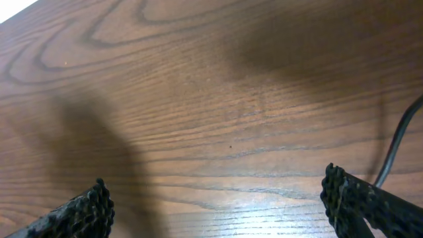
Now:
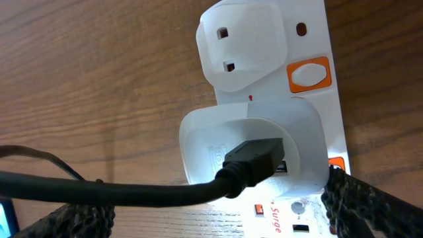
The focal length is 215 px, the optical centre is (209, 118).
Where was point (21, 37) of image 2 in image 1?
[253, 17]
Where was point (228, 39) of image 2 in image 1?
out of view
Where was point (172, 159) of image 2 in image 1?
out of view
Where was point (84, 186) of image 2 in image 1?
on the gripper
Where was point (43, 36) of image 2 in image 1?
[289, 11]
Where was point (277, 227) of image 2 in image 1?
out of view
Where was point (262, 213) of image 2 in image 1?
out of view
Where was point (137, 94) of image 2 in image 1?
out of view
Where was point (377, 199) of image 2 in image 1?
on the gripper
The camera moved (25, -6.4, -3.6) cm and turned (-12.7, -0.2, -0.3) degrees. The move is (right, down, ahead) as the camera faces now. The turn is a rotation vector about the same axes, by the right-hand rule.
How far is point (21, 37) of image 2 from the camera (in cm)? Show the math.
Same point in image 1: (253, 17)
Lens distortion: small
With the camera's turn undone = (253, 17) rotated by (12.7, 0.2, 0.3) degrees = (261, -49)
Parallax in x = 261 − 21 = 240 px
Pixels from centre = 261 − 209 = 52 px
Depth = (focal length × move right − pixels from centre × move ahead) / parallax = (215 × 25 − 52 × (-3.6)) / 240 = (5375 − (-187.2)) / 240 = 5562.2 / 240 = 23.2 cm
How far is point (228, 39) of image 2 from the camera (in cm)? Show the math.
Same point in image 1: out of view, so can't triangulate
Depth by eye ≈ 12.0 cm
